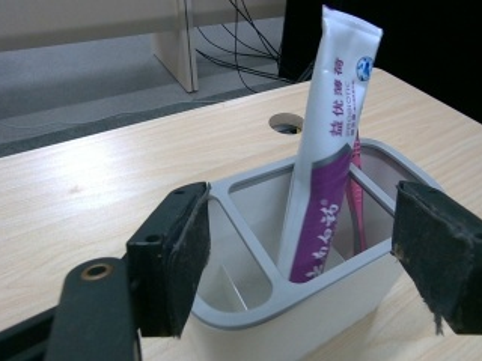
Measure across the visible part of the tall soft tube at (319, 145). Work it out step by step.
Physical size ~ 2.8 cm
Edges: (300, 142), (351, 151)
Apparent size = sqrt((351 - 300)**2 + (151 - 142)**2) = 52 px
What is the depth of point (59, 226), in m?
0.279
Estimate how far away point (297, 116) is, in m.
0.448
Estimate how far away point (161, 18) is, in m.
1.404
